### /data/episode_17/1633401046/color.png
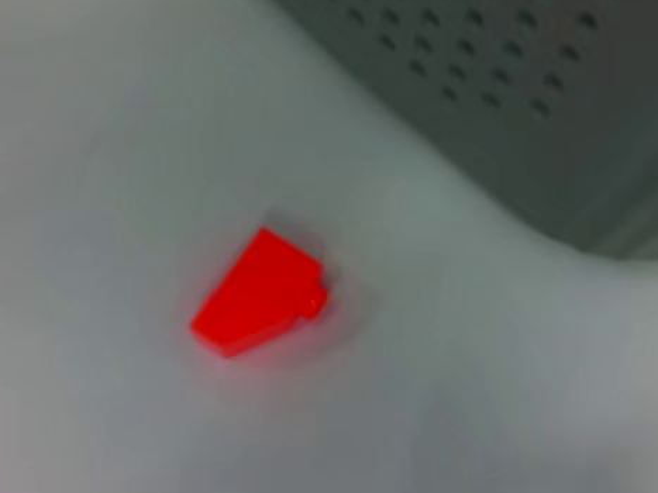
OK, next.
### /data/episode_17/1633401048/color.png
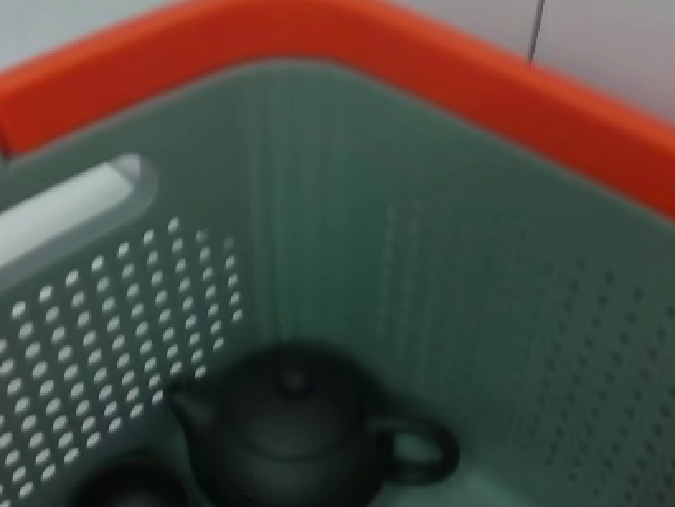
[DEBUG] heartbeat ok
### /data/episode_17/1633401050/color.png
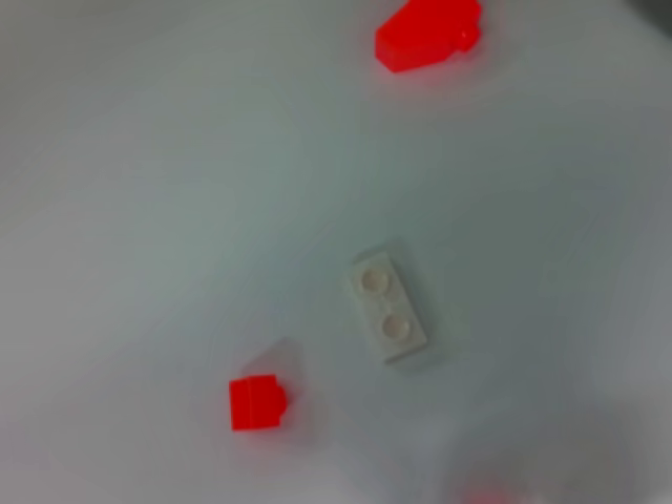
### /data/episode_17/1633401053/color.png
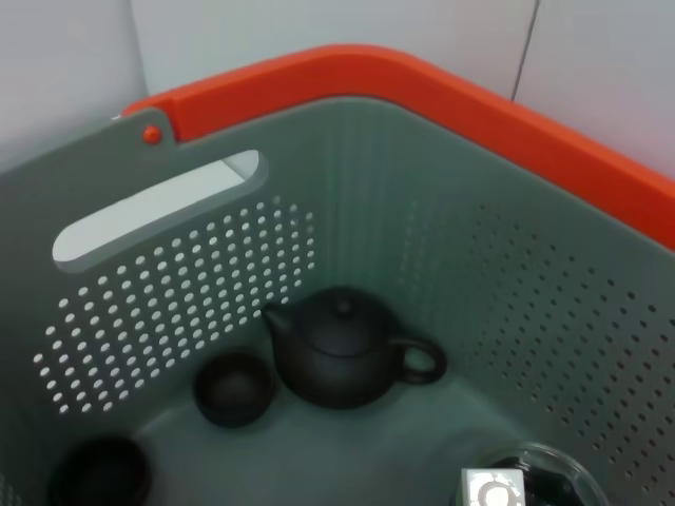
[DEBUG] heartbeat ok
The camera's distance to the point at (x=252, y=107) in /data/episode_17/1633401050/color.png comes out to 23.2 cm.
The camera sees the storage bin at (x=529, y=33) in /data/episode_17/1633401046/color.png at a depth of 15.6 cm.
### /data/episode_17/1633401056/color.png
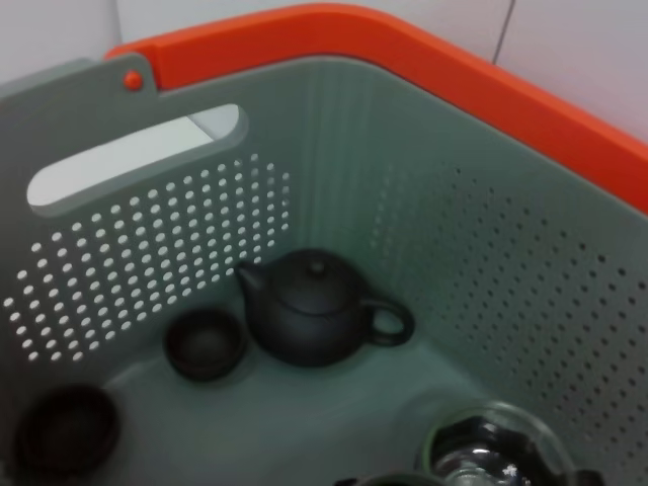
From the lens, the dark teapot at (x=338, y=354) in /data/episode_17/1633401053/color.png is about 36.8 cm away.
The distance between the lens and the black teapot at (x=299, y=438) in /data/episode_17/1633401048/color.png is 36.9 cm.
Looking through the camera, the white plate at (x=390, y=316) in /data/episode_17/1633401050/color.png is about 20.6 cm away.
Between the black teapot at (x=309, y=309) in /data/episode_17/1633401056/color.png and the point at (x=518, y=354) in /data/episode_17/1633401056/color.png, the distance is 12.0 cm.
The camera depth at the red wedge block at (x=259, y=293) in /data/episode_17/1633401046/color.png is 21.6 cm.
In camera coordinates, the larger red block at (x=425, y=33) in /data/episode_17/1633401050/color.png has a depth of 21.9 cm.
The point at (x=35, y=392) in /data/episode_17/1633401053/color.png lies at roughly 31.2 cm from the camera.
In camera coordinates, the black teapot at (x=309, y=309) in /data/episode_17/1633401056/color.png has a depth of 35.9 cm.
